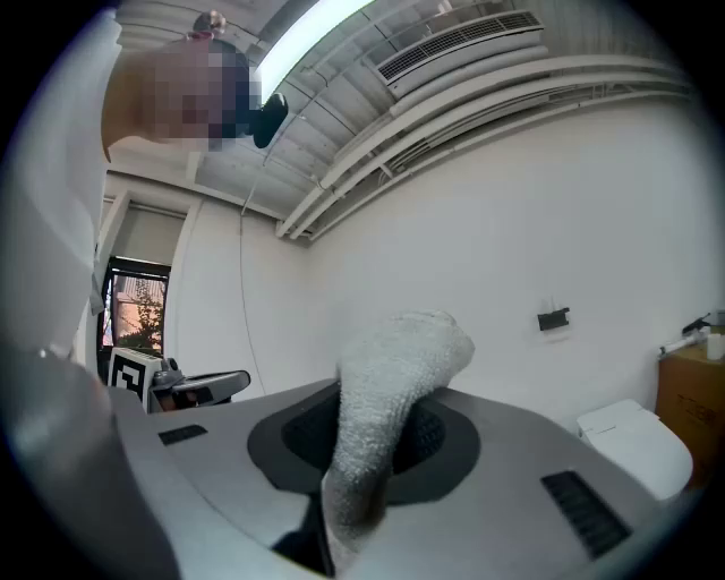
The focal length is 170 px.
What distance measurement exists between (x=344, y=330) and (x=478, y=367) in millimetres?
1298

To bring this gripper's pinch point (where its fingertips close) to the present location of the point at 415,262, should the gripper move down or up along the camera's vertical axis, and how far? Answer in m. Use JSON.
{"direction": "up", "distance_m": 0.298}

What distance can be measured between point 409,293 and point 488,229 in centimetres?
80.3

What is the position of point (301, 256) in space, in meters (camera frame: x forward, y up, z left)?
(2.441, 0.512, 0.928)

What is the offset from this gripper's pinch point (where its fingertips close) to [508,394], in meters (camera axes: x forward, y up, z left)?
(0.711, -0.627, -0.947)

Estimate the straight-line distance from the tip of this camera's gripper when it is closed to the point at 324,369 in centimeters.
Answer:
210.6

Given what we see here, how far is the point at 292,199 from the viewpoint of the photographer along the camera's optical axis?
208.2 centimetres

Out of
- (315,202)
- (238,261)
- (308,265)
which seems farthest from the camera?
(308,265)

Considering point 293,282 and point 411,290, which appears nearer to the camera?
point 411,290

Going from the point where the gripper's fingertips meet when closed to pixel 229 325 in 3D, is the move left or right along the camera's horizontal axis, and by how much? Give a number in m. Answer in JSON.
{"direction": "left", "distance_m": 1.371}

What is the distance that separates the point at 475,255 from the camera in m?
1.112

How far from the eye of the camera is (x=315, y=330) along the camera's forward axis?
84.87 inches

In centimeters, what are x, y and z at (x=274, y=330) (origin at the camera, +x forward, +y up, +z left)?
(183.6, -45.9, 104.1)

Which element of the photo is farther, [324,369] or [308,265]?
[308,265]

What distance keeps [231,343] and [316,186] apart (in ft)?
5.980

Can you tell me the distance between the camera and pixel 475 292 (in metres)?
1.083

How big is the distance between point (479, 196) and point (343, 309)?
168.7 cm

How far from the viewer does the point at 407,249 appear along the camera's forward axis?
1.491m

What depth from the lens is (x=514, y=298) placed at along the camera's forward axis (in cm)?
90.6

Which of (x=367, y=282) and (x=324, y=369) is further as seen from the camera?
(x=324, y=369)

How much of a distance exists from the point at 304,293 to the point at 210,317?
1.195 meters

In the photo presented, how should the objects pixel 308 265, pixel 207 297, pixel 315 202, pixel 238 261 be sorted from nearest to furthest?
pixel 207 297, pixel 238 261, pixel 315 202, pixel 308 265

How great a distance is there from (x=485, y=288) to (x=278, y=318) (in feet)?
6.861

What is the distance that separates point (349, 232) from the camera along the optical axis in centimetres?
202.2

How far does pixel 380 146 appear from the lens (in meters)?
1.495

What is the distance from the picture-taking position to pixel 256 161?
144.3cm

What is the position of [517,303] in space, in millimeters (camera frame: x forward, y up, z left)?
(893, -79, -992)
